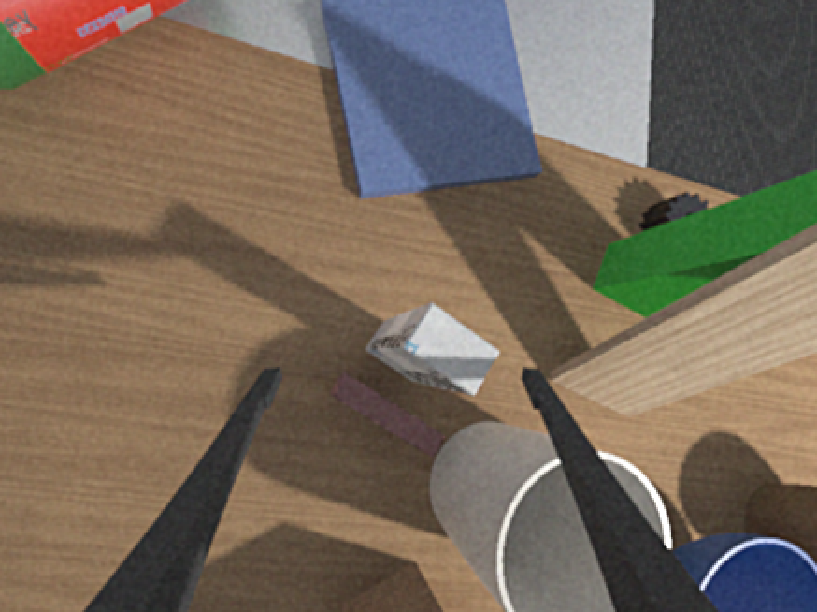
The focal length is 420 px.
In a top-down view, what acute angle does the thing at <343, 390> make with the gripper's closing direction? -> 32°
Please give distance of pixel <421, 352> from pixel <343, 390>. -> 7.0 cm
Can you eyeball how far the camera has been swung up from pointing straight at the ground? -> 16°
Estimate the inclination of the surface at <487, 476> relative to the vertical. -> 1°
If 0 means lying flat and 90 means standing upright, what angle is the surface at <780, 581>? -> 65°
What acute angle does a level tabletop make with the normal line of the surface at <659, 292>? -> 0°
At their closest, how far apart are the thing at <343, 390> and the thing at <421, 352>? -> 1.5 cm
